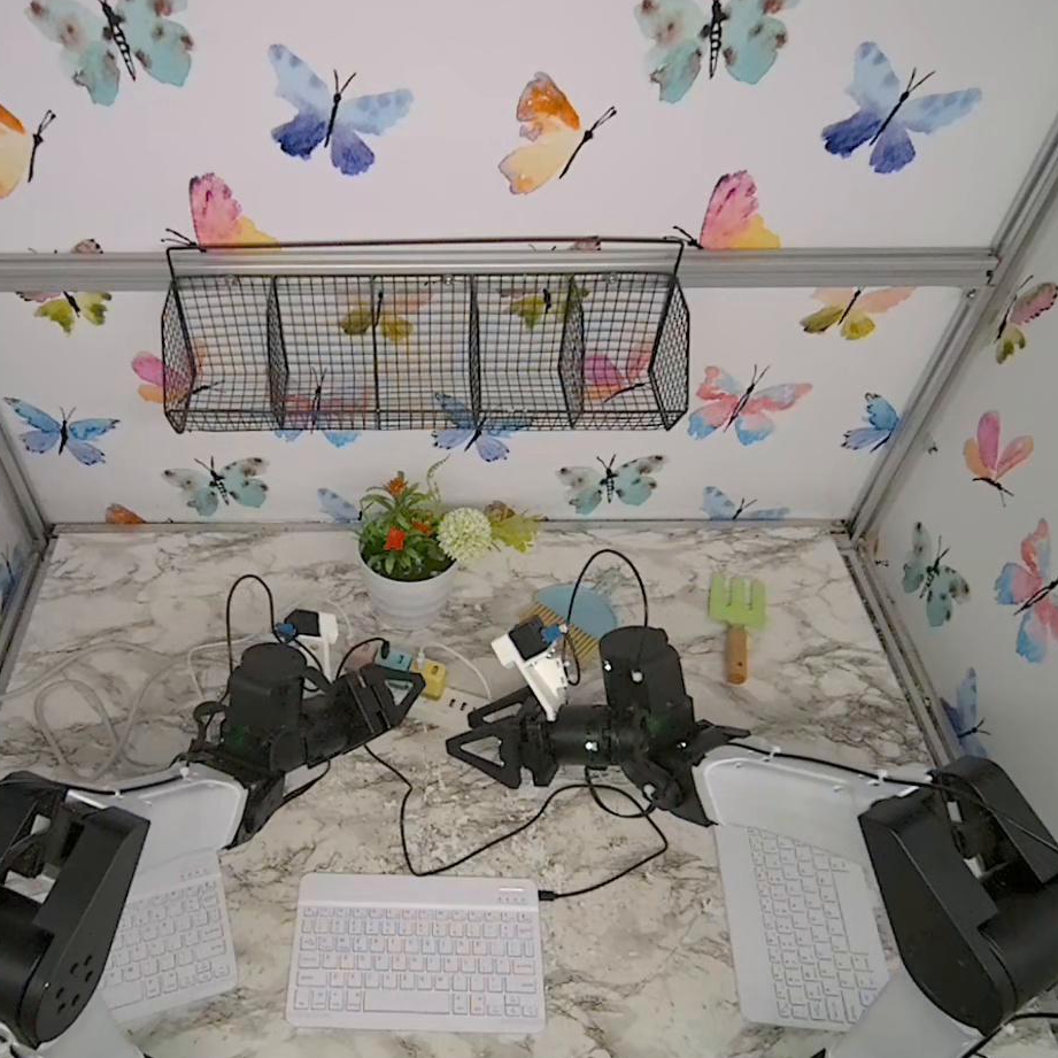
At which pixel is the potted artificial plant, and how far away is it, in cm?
(410, 549), 100.6 cm
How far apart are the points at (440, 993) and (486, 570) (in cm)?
55.7
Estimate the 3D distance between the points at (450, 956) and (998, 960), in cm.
50.3
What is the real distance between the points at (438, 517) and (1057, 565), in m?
0.655
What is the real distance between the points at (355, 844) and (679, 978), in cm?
35.1
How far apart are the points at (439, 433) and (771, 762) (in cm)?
67.3
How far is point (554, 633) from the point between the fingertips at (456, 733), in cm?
14.8
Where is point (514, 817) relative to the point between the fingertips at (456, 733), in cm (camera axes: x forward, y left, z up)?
9.7, -6.9, -10.6
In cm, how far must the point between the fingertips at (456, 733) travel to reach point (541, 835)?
17.6
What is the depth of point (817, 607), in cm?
114.6
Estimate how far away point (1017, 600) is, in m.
0.961
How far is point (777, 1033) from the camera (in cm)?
81.6
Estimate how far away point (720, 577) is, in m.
1.180
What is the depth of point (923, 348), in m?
1.046
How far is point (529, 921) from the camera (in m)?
0.876
